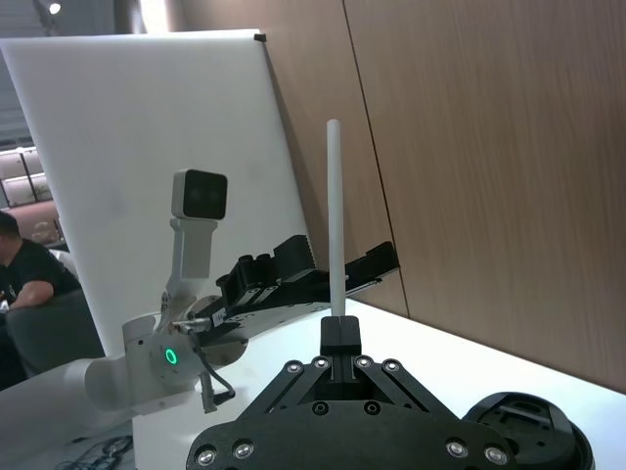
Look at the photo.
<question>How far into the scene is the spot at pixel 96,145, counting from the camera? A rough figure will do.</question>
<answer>Roughly 0.77 meters.</answer>
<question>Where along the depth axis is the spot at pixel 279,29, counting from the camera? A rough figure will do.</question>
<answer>Roughly 0.85 meters from the viewpoint.</answer>
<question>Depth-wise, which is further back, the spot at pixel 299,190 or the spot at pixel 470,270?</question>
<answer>My answer is the spot at pixel 299,190.</answer>
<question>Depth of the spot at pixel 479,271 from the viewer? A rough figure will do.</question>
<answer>That's 0.56 meters.</answer>
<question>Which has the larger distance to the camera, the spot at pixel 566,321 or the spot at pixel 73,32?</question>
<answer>Looks like the spot at pixel 73,32.</answer>
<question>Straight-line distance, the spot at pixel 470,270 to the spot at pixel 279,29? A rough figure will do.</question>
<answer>Close to 0.66 meters.</answer>
